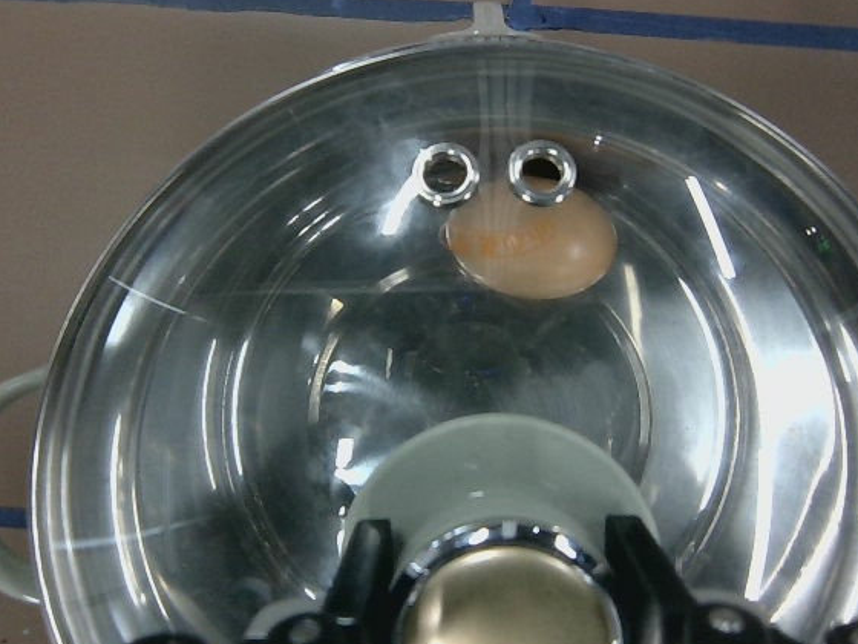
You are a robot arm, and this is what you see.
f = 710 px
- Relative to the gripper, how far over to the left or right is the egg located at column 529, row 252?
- Right 16 mm
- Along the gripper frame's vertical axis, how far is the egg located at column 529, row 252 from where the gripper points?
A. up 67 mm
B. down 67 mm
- A. up 67 mm
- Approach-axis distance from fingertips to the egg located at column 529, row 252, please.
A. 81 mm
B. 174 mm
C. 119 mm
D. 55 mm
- A. 81 mm
